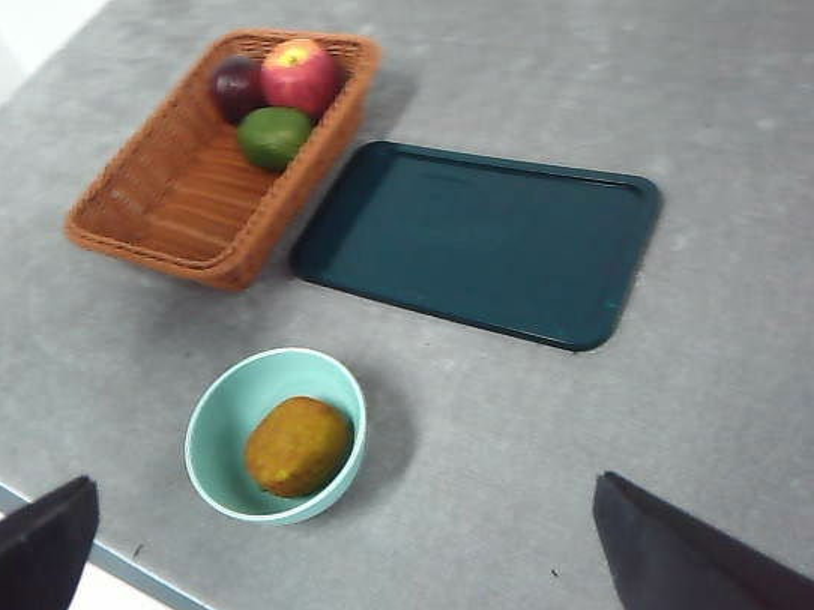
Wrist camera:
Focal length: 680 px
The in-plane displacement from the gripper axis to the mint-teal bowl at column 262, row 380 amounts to 2.4 in left and 5.3 in down.
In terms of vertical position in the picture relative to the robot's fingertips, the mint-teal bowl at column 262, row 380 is further up.
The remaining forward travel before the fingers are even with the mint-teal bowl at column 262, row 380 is 13.2 in.
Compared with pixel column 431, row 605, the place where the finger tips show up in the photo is higher.
